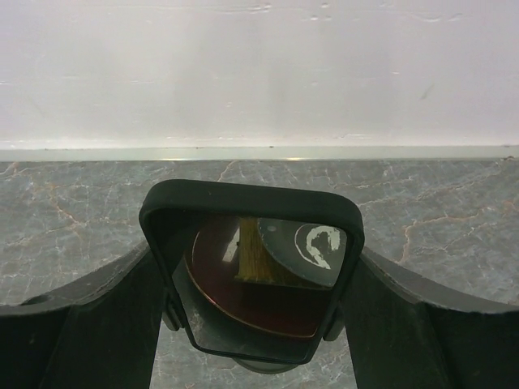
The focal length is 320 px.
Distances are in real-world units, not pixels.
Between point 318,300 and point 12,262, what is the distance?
0.390m

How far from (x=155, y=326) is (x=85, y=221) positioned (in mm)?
324

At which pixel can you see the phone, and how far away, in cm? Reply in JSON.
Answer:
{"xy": [254, 267], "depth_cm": 11.9}

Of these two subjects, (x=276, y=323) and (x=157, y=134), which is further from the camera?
(x=157, y=134)

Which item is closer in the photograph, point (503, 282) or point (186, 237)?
point (186, 237)

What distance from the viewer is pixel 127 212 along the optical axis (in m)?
0.395

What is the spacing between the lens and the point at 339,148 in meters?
0.442

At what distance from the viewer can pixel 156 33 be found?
0.318 meters

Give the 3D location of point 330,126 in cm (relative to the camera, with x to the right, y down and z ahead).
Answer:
(9.8, -9.2, 42.8)

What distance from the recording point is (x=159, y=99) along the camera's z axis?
0.391 meters

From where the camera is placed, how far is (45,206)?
0.401 meters

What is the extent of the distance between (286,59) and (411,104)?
0.173 metres

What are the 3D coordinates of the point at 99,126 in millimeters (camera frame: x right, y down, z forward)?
(-217, -93, 430)

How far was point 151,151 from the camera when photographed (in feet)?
1.463

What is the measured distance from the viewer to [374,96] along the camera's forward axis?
383 millimetres

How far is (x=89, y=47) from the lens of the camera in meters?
0.332

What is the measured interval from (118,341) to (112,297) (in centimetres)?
1.4

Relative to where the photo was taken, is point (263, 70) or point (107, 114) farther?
point (107, 114)
